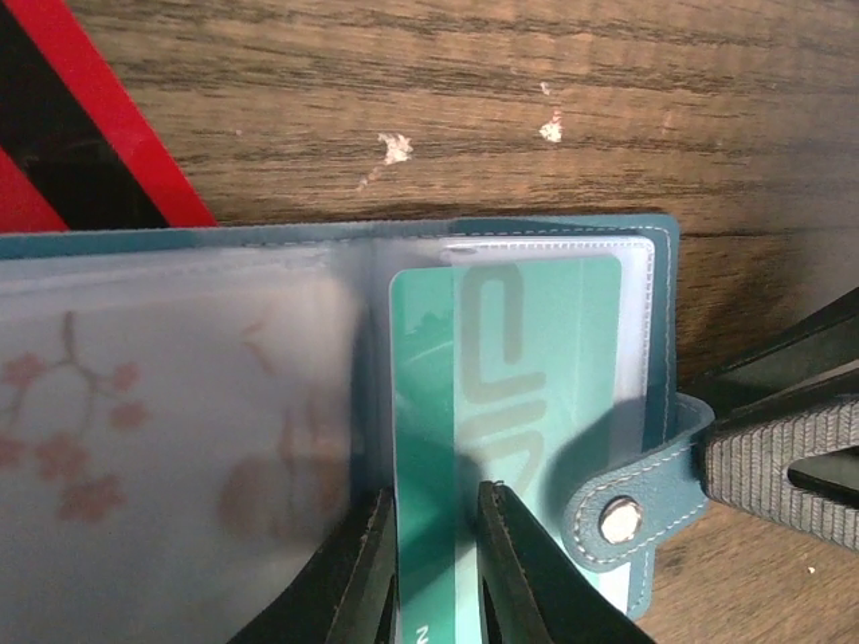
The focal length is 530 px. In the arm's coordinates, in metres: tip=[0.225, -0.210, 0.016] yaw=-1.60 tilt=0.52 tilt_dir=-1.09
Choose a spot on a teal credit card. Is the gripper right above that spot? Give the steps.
Teal credit card: at (505, 348)
Going straight down, the gripper lands at: (438, 518)
Gap right in the picture ≈ 0.012 m
Gap up in the picture ≈ 0.031 m
Picture right, in the arm's axes = (cos(yaw), sin(yaw)) = (cos(-1.60), sin(-1.60)) = (-0.029, -1.000)
Picture up, in the arm's axes = (-sin(yaw), cos(yaw)) = (1.000, -0.029)
Move = gap right * picture right + gap up * picture up = 0.012 * (-0.029, -1.000) + 0.031 * (1.000, -0.029) = (0.031, -0.013) m
Goal = tip + move = (0.225, -0.210) + (0.031, -0.013) = (0.256, -0.223) m
Length of the move = sqrt(0.031^2 + (-0.013)^2) = 0.034 m
Lined up (within 0.02 m)? 0.034 >= 0.02, so no
